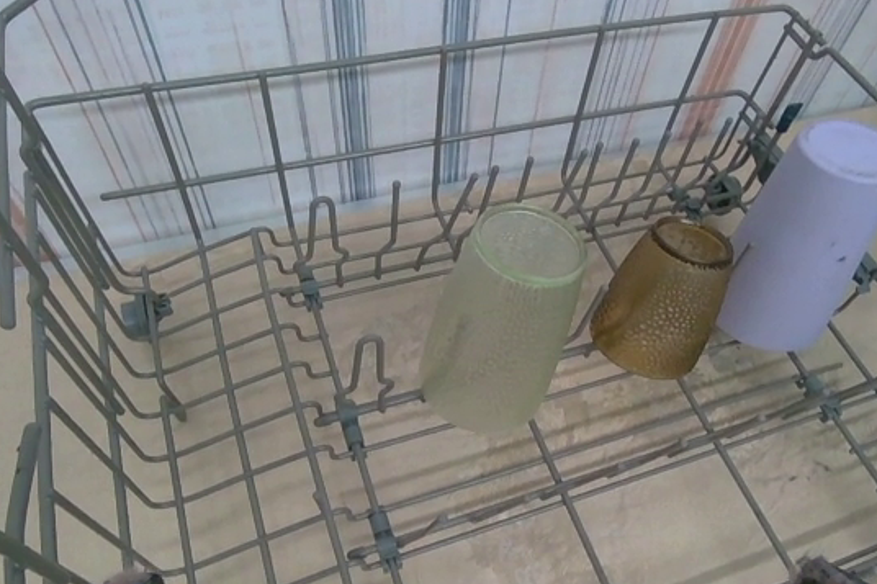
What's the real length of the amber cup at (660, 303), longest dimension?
9.8 centimeters
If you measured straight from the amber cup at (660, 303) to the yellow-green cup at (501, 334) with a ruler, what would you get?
10.7 centimeters
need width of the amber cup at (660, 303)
6.3 centimeters
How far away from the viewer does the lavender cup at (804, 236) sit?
36.6 centimeters
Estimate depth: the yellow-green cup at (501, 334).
31.8 centimeters
